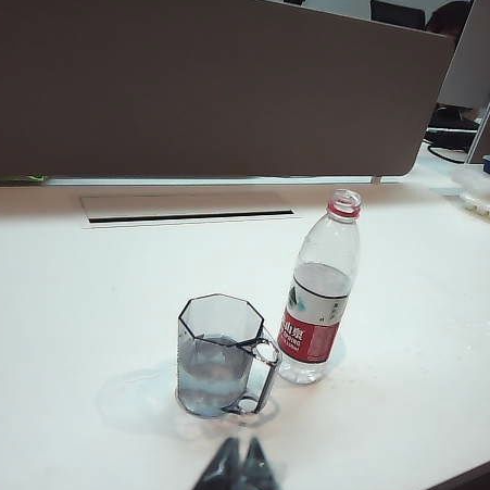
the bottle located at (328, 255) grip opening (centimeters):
6.1
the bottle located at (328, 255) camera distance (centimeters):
48.8
